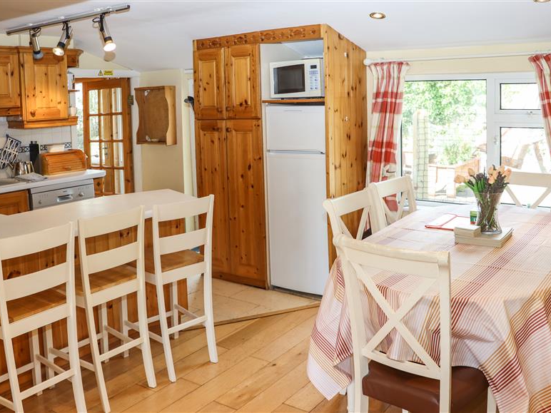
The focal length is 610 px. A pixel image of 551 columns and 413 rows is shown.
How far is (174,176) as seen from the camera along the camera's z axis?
627cm

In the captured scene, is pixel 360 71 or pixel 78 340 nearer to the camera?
pixel 78 340

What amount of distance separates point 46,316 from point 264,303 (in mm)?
2038

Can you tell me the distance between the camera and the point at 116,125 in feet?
21.7

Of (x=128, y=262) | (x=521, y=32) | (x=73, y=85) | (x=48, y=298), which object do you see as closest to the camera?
(x=48, y=298)

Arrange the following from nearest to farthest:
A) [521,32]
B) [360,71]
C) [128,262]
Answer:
[128,262] → [521,32] → [360,71]

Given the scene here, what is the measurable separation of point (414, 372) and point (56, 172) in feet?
13.7

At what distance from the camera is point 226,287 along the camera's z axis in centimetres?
496

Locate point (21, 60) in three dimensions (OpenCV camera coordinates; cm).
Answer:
(-213, -123, 511)

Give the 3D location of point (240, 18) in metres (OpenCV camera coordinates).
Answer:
(-0.26, -1.36, 4.41)

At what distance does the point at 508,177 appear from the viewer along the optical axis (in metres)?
3.01

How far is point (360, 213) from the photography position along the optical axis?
16.1ft

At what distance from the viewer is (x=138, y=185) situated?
6.55 m

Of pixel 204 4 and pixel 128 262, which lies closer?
pixel 128 262

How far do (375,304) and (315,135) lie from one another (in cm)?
219

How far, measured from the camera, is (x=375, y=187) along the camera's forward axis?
357 cm

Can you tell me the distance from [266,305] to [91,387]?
155 cm

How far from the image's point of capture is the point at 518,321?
2247 mm

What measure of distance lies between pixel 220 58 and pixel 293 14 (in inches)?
33.8

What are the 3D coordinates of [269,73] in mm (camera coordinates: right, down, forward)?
(-47, -1029, 4688)

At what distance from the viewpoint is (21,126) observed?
524cm

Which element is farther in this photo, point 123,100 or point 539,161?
point 123,100

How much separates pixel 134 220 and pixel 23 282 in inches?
24.7
